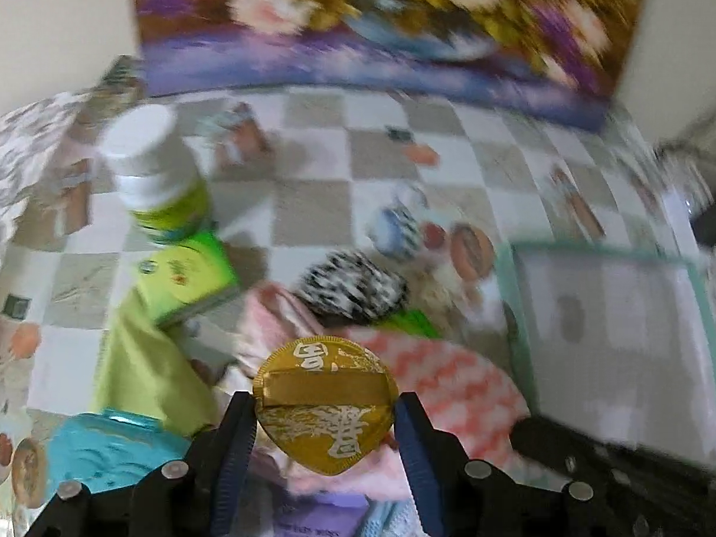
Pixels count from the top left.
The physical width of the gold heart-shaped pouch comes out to 51 mm.
